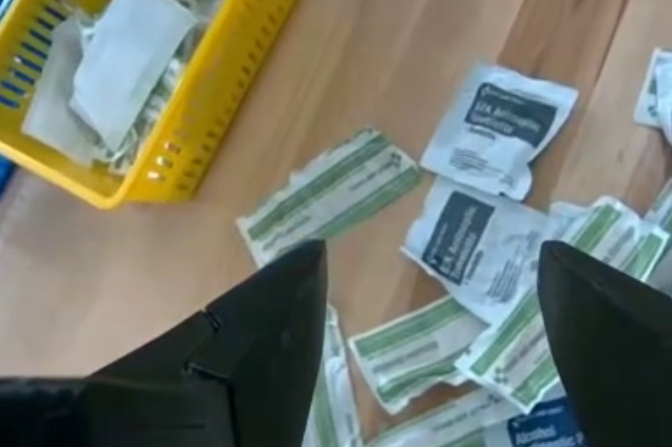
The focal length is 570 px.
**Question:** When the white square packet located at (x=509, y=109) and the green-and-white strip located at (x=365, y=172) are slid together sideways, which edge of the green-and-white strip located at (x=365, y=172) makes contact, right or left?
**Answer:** right

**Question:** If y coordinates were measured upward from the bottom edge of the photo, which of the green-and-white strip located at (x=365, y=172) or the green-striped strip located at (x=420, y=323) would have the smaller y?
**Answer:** the green-striped strip

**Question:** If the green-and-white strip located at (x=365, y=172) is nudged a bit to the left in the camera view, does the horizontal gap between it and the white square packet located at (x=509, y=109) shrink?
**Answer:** no

